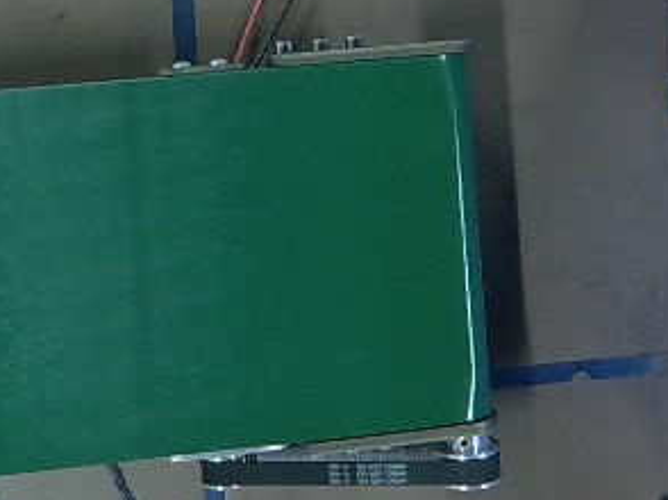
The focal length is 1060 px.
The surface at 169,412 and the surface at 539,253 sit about 8 inches from each other.
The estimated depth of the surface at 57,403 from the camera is 16 inches.
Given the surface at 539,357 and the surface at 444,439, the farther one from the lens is the surface at 539,357.
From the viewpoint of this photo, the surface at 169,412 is 17 inches away.
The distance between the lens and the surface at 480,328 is 17 inches.
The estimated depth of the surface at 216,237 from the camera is 16 inches.
